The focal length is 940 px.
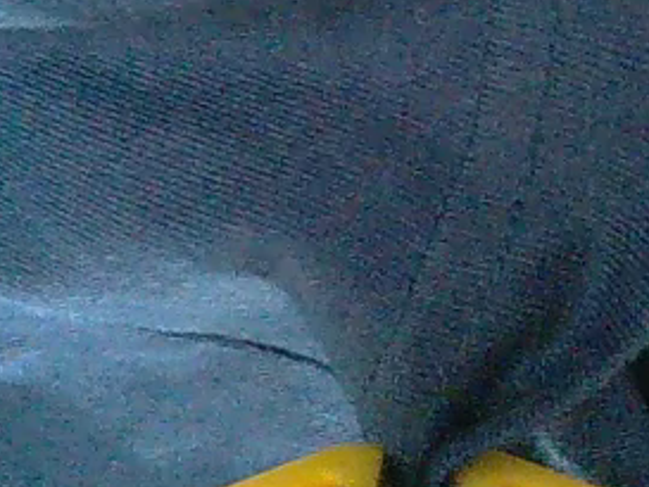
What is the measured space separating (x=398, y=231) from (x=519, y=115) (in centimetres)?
1.7

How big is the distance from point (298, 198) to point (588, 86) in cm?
3.1

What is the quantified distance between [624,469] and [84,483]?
80 mm

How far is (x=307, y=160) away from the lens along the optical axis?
0.092 meters

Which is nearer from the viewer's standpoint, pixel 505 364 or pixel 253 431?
pixel 505 364

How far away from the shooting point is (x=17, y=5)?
0.309 feet

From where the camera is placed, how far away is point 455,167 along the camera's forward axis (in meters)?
0.083

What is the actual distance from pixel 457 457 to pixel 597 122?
0.107ft

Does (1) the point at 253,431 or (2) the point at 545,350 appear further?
(1) the point at 253,431

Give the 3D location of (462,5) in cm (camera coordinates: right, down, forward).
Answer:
(1.2, -2.1, 7.9)

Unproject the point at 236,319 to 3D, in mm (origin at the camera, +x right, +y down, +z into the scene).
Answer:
(-10, 9, 113)

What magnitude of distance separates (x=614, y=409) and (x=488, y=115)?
0.036m

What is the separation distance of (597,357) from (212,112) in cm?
4.4

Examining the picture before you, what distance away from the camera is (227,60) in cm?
9.3

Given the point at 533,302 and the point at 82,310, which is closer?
the point at 533,302

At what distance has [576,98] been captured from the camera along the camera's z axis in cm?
7.6

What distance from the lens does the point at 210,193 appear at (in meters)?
0.097

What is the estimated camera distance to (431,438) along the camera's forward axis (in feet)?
0.286

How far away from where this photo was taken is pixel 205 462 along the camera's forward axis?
13.4cm

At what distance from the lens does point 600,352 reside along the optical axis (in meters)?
0.083

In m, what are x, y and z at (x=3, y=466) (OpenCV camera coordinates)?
(-0.047, 0.033, 0.145)
